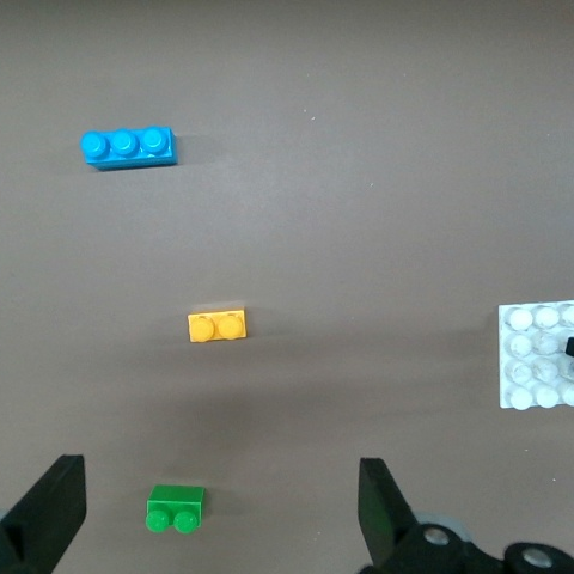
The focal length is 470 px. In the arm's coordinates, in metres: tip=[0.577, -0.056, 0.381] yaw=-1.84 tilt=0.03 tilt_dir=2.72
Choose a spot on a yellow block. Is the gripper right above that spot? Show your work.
Yellow block: pixel (217, 325)
Where the gripper would land: (246, 305)
Gap right in the image ≈ -0.033 m
Gap up in the image ≈ -0.016 m
Image right, in the arm's axes = (cos(yaw), sin(yaw)) = (cos(-1.84), sin(-1.84)) = (-0.266, -0.964)
Image up, in the arm's axes = (-sin(yaw), cos(yaw)) = (0.964, -0.266)
Move = gap right × image right + gap up × image up = -0.033 × (-0.266, -0.964) + (-0.016) × (0.964, -0.266) = (-0.007, 0.036) m
New position = tip + move = (0.577, -0.056) + (-0.007, 0.036) = (0.570, -0.020) m
Distance to move = √((-0.007)² + 0.036²) = 0.037 m
Lined up (within 0.02 m)? 0.037 ≥ 0.02, so no
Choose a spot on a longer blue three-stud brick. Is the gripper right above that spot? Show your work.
Longer blue three-stud brick: pixel (123, 148)
Where the gripper would land: (246, 305)
Gap right in the image ≈ -0.124 m
Gap up in the image ≈ 0.176 m
Image right, in the arm's axes = (cos(yaw), sin(yaw)) = (cos(-1.84), sin(-1.84)) = (-0.266, -0.964)
Image up, in the arm's axes = (-sin(yaw), cos(yaw)) = (0.964, -0.266)
Move = gap right × image right + gap up × image up = -0.124 × (-0.266, -0.964) + 0.176 × (0.964, -0.266) = (0.203, 0.073) m
New position = tip + move = (0.577, -0.056) + (0.203, 0.073) = (0.780, 0.017) m
Distance to move = √(0.203² + 0.073²) = 0.216 m
Lined up (within 0.02 m)? 0.216 ≥ 0.02, so no
